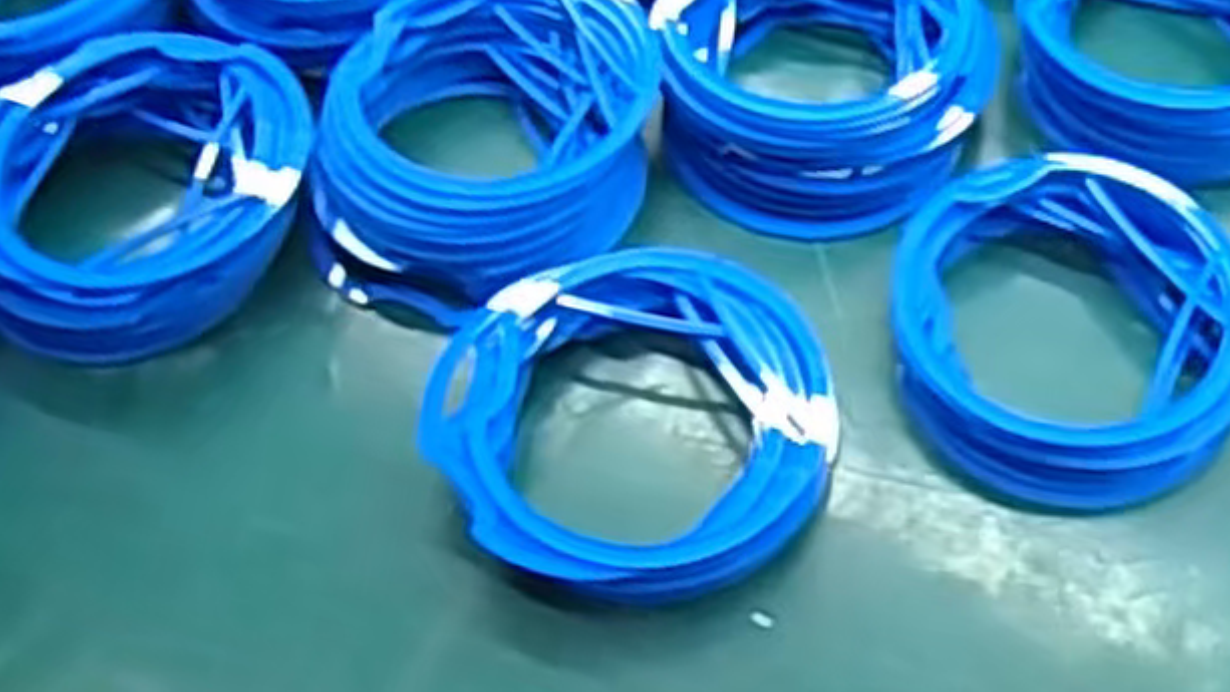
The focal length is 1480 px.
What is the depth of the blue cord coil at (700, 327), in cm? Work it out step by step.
Edges: (417, 426), (839, 426)
Actual size ~ 11.3 cm
Size in the image = 839 - 417 = 422 px
Depth = focal length * actual size / size in the image = 1480 * 11.3 / 422 = 39.6 cm
